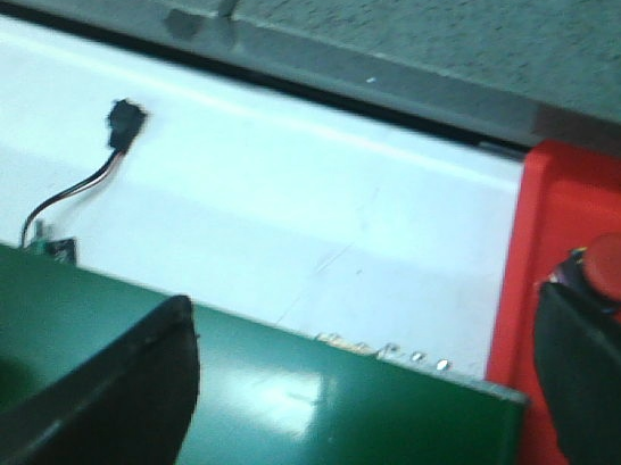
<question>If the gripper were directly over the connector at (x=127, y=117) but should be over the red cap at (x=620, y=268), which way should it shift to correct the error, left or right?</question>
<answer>Right.</answer>
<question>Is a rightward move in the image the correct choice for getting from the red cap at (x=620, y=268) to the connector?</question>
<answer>No.</answer>
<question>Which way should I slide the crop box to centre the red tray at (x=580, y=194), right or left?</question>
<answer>Right.</answer>
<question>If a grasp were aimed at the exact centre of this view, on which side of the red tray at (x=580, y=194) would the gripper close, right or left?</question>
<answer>Left.</answer>
